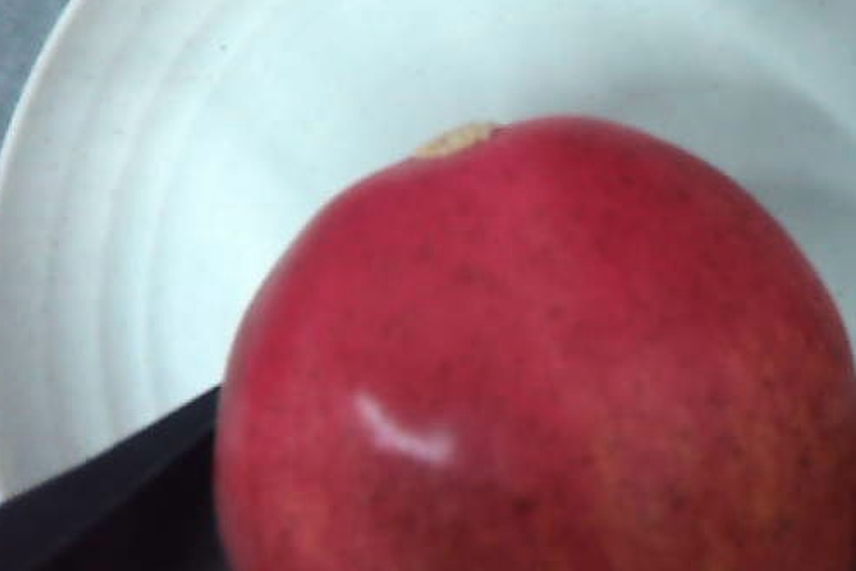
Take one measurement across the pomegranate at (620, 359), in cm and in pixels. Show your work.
Actual size ≈ 6.9 cm
Edges: (231, 359), (851, 359)
Size in the image = 851 - 231 = 620 px
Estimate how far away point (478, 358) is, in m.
0.070
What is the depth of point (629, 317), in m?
0.073
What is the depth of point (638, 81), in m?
0.145
